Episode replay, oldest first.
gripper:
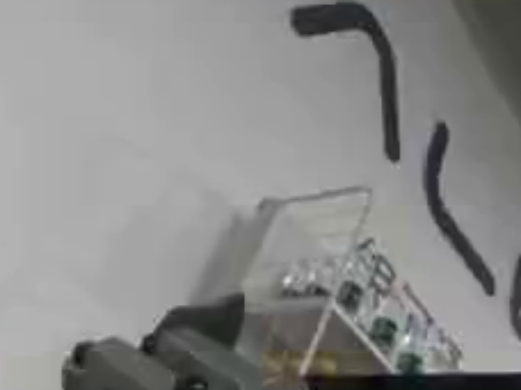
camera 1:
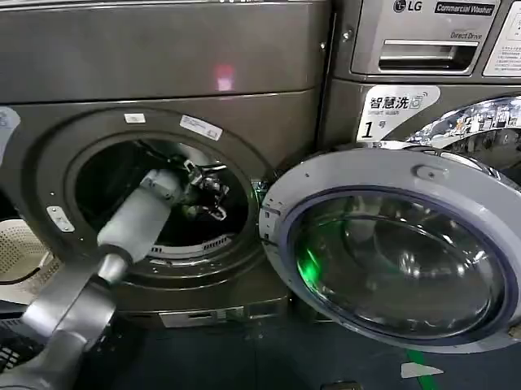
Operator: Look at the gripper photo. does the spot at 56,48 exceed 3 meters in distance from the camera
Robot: No
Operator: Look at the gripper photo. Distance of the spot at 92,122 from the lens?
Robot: Approximately 1.42 meters
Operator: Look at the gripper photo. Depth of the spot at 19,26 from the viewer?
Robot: Approximately 1.33 meters
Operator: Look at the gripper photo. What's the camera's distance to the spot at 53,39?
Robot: Approximately 1.37 meters
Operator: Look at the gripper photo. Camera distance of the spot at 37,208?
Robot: Approximately 1.33 meters
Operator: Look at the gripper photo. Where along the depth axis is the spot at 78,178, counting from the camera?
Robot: Approximately 1.39 meters
